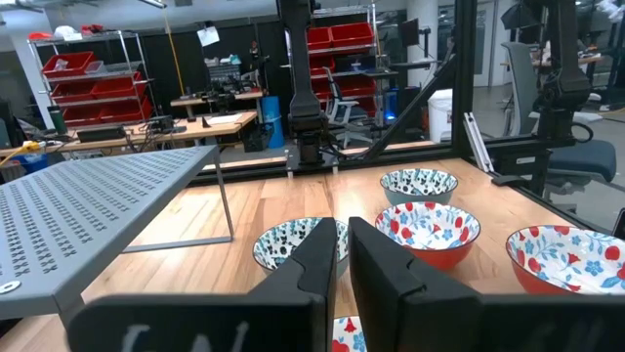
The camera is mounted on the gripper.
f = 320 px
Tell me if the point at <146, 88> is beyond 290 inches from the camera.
No.
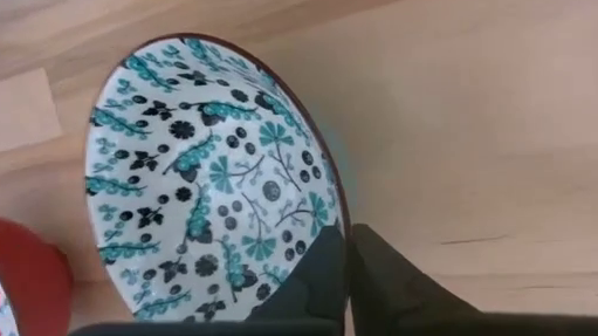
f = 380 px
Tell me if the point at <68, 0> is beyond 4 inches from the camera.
Yes.
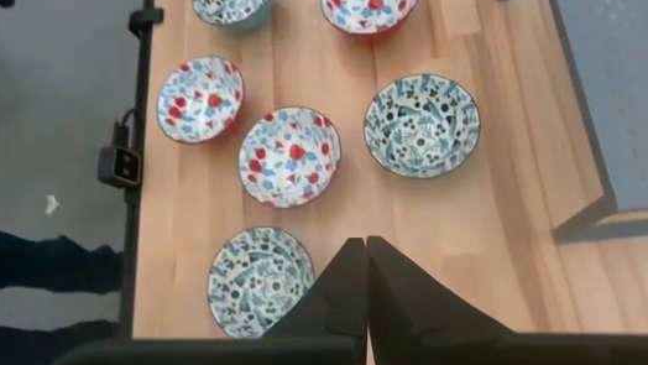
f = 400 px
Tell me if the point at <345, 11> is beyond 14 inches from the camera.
Yes.
